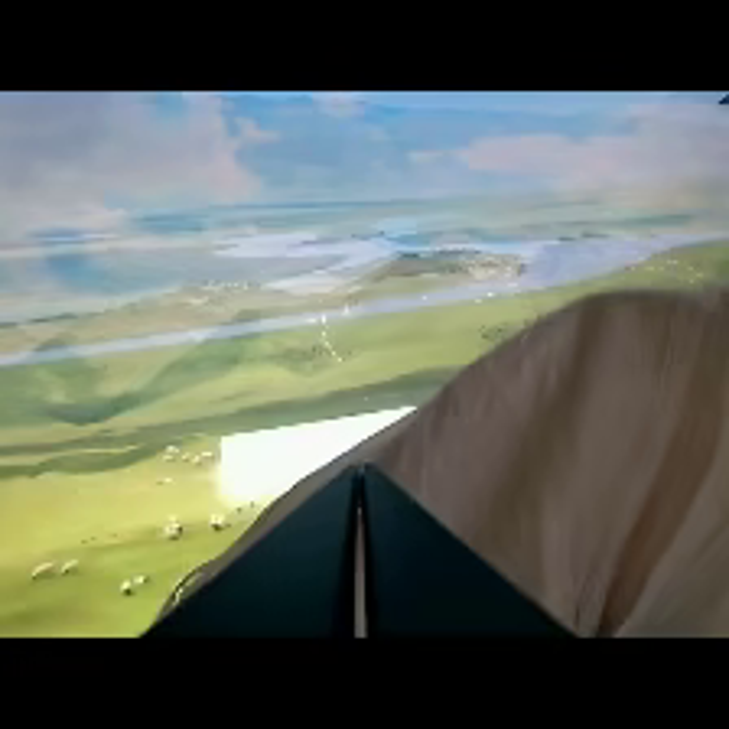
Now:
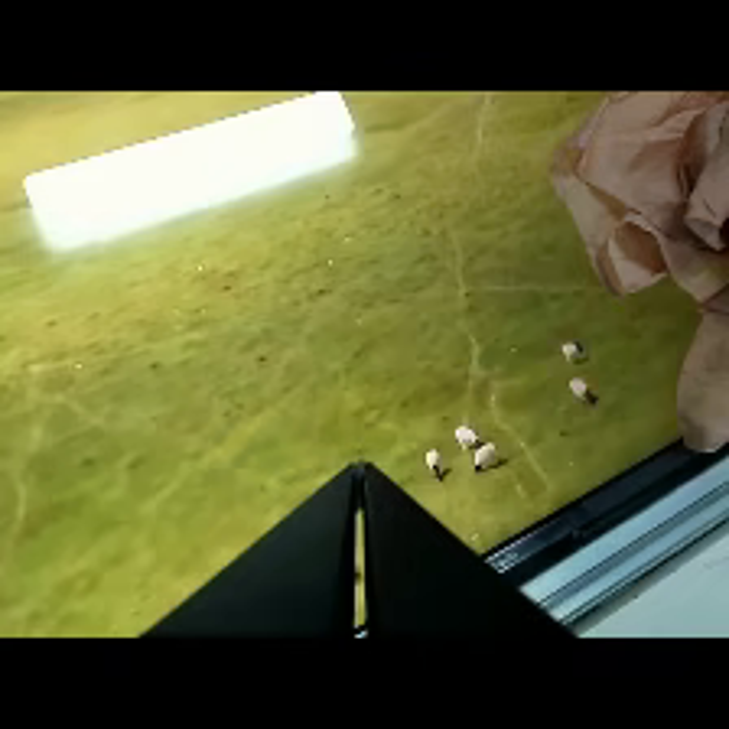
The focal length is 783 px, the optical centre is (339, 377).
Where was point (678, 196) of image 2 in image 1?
out of view
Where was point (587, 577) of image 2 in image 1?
out of view
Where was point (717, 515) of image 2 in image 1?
out of view
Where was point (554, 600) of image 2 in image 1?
out of view
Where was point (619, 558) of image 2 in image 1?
out of view
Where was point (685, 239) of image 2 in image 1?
out of view
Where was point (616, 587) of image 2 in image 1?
out of view
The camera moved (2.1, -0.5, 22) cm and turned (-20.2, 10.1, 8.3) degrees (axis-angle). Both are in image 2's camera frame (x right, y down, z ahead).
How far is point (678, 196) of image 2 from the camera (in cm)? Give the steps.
Match in image 1: out of view, so can't triangulate
Estimated depth ≈ 60.4 cm
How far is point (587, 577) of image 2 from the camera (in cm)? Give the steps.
Match in image 1: out of view, so can't triangulate
Estimated depth ≈ 47.7 cm
